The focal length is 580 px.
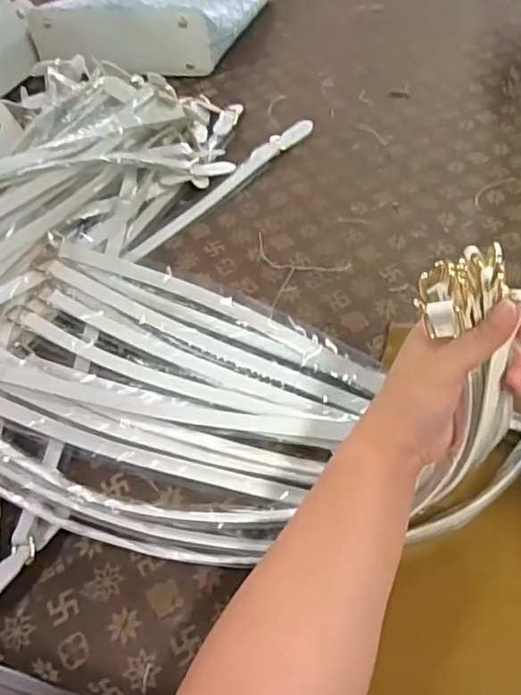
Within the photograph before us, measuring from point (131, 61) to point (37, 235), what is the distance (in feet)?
1.381

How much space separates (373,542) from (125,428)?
0.234 meters

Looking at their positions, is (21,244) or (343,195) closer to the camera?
(21,244)

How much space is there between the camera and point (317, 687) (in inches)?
12.10

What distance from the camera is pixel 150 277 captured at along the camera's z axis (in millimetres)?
590

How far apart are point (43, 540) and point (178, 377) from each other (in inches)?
6.59

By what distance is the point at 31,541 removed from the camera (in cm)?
42.8

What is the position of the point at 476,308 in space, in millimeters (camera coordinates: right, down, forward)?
(130, -23, 345)

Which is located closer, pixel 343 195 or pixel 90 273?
pixel 90 273

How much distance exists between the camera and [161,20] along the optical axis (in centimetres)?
82.2

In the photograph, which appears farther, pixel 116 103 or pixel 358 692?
pixel 116 103

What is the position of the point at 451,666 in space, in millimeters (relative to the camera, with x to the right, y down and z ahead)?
(117, 195, 346)

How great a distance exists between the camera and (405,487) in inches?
14.01

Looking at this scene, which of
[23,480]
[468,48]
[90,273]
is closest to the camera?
[23,480]

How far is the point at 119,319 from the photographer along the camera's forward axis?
563mm

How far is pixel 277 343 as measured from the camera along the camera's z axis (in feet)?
1.731

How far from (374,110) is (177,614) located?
0.645 meters

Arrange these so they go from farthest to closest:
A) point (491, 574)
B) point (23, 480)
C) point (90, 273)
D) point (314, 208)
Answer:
point (314, 208), point (90, 273), point (23, 480), point (491, 574)

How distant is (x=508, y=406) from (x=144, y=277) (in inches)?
14.49

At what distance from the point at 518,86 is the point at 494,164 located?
19.2cm

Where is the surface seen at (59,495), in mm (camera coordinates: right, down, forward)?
(-150, 111, 441)

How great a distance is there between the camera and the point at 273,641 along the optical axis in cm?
31.3

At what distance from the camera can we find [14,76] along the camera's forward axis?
864mm
